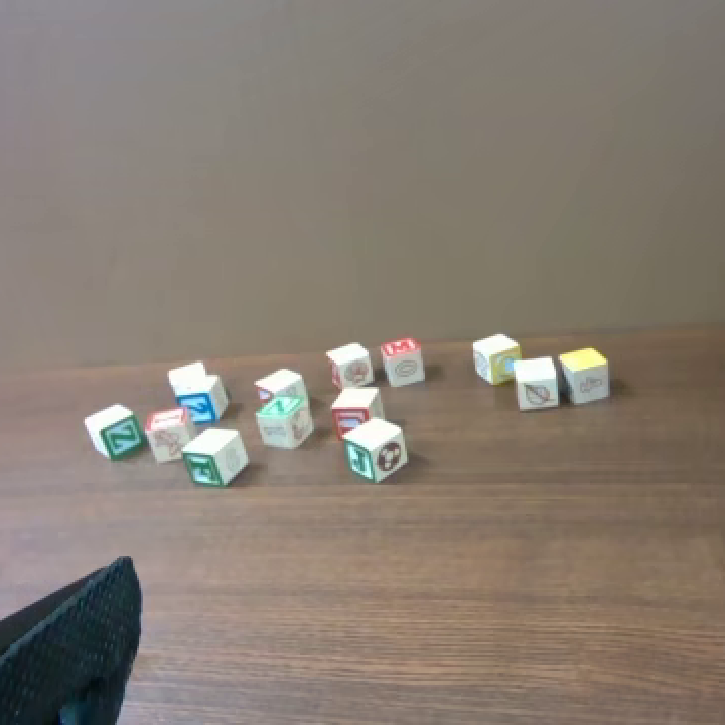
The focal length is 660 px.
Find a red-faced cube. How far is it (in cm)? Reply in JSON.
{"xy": [355, 405], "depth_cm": 49.0}
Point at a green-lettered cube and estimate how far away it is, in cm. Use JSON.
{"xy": [113, 429], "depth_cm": 52.1}
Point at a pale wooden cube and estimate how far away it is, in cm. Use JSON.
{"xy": [373, 442], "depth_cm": 44.3}
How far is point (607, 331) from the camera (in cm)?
62.3
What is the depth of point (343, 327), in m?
0.663
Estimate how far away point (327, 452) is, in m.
0.491
